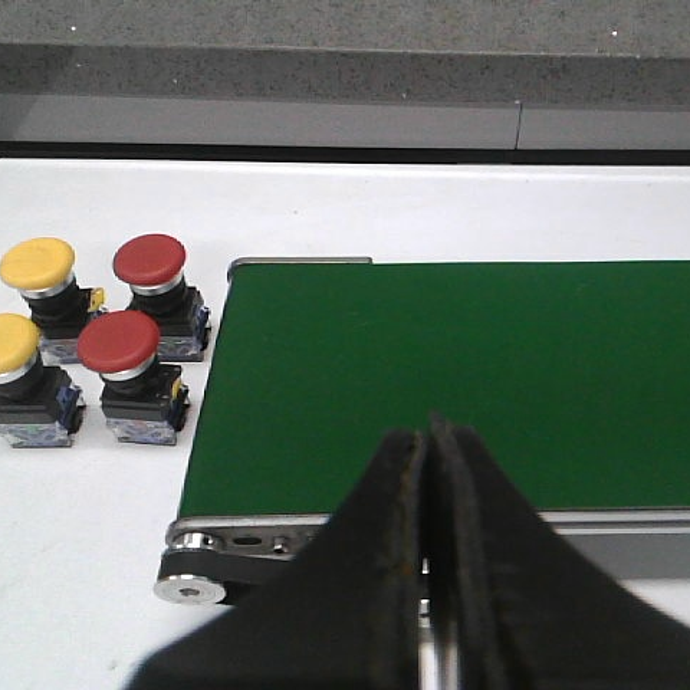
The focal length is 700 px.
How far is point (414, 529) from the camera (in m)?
0.081
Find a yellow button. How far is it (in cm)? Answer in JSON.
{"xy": [2, 341], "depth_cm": 34.0}
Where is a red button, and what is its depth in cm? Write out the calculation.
Location: (150, 259)
Edge pixels: (114, 260), (184, 260)
Apparent span = 184 - 114 = 70 px
Physical span ≈ 3.7 cm
Distance from the camera = focal length * physical span / apparent span = 700 * 3.7 / 70 = 37.0 cm
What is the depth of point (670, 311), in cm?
37.1
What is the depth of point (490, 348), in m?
0.353
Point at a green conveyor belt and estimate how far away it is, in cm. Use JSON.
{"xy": [647, 384], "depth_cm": 33.8}
